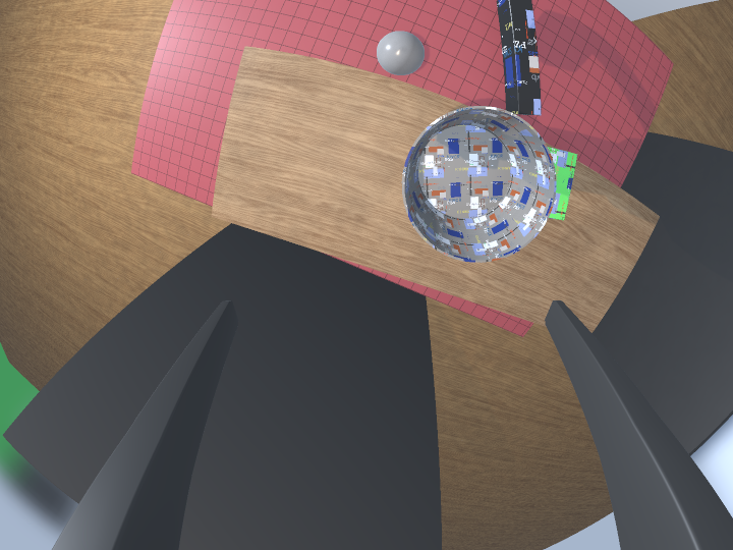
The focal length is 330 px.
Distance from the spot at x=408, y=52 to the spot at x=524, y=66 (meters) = 0.136
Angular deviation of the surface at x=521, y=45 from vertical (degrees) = 90
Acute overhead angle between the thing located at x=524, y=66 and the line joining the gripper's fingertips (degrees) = 84
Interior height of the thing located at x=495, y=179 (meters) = 0.097
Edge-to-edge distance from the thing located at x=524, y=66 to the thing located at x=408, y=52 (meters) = 0.104
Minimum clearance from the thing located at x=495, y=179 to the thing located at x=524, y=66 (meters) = 0.021
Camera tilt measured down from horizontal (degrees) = 62
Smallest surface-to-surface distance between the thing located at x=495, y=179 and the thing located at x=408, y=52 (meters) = 0.070
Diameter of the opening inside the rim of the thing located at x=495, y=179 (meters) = 0.166
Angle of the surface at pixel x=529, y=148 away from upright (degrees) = 11
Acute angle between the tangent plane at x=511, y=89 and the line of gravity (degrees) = 0
